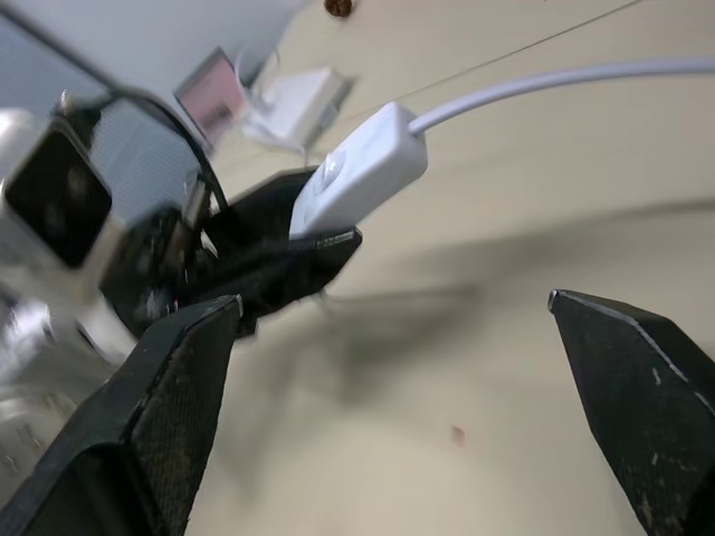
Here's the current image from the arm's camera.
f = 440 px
Can you tell how far the surface at column 258, row 103 is from the camera in inches? Format: JSON
Answer:
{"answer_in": 20.8}
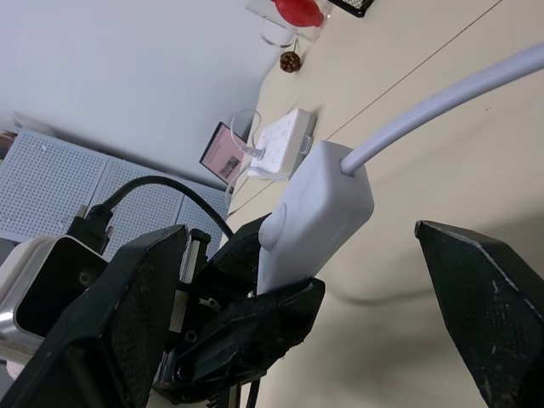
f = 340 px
Can you tell how far the surface at column 314, row 307 is from the camera in inches? Format: JSON
Answer:
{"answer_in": 4.0}
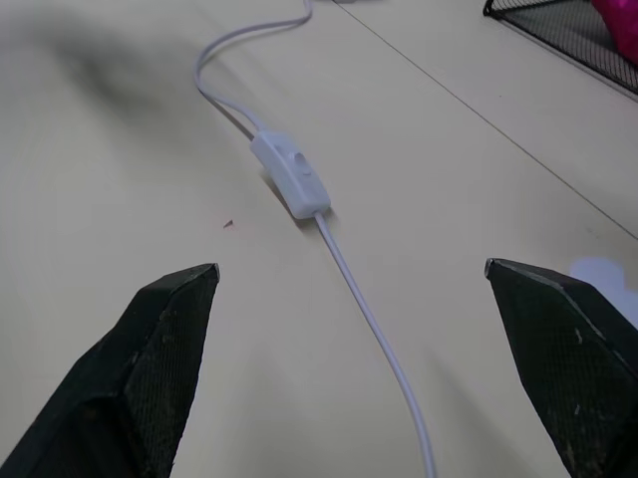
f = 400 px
Can you tell how far the switch at column 291, row 176 is from the camera in inches? Format: JSON
Answer:
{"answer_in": 8.6}
